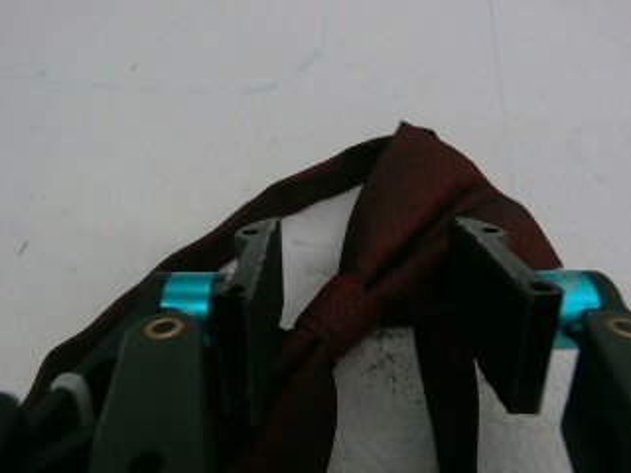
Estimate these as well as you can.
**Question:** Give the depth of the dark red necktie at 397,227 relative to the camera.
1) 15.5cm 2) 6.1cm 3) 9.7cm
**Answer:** 3

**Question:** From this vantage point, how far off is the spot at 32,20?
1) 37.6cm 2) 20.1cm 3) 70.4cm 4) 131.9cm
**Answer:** 2

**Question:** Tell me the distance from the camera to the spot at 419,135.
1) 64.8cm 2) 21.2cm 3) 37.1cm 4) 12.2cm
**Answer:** 4

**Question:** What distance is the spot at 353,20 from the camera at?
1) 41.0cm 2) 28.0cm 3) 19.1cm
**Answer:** 3

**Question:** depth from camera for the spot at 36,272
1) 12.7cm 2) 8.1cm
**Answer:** 1

